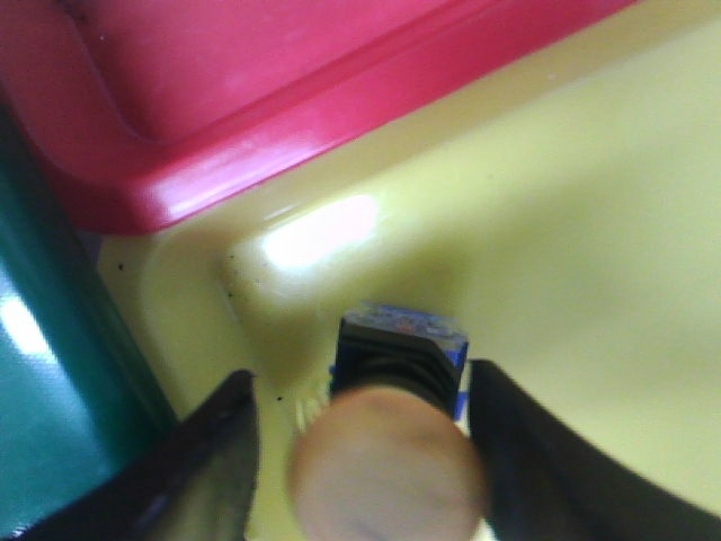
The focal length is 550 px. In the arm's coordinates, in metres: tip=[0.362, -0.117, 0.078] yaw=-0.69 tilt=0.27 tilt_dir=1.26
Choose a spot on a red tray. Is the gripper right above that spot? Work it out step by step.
Red tray: at (156, 107)
Spot straight below the gripper: (371, 409)
Gap right in the image ≈ -0.069 m
Gap up in the image ≈ 0.073 m
Image right, in the arm's axes = (cos(yaw), sin(yaw)) = (cos(-0.69), sin(-0.69)) = (0.771, -0.637)
Image up, in the arm's axes = (-sin(yaw), cos(yaw)) = (0.637, 0.771)
Move = gap right × image right + gap up × image up = -0.069 × (0.771, -0.637) + 0.073 × (0.637, 0.771) = (-0.007, 0.100) m
New position = tip + move = (0.362, -0.117) + (-0.007, 0.100) = (0.355, -0.017) m
Distance to move = √((-0.007)² + 0.100²) = 0.100 m
Lined up (within 0.02 m)? 0.100 ≥ 0.02, so no
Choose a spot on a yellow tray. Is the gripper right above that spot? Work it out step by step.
Yellow tray: at (539, 207)
Spot straight below the gripper: (371, 409)
Gap right in the image ≈ 0.046 m
Gap up in the image ≈ 0.040 m
Image right, in the arm's axes = (cos(yaw), sin(yaw)) = (cos(-0.69), sin(-0.69)) = (0.771, -0.637)
Image up, in the arm's axes = (-sin(yaw), cos(yaw)) = (0.637, 0.771)
Move = gap right × image right + gap up × image up = 0.046 × (0.771, -0.637) + 0.040 × (0.637, 0.771) = (0.061, 0.002) m
New position = tip + move = (0.362, -0.117) + (0.061, 0.002) = (0.423, -0.115) m
Distance to move = √(0.061² + 0.002²) = 0.061 m
Lined up (within 0.02 m)? 0.061 ≥ 0.02, so no
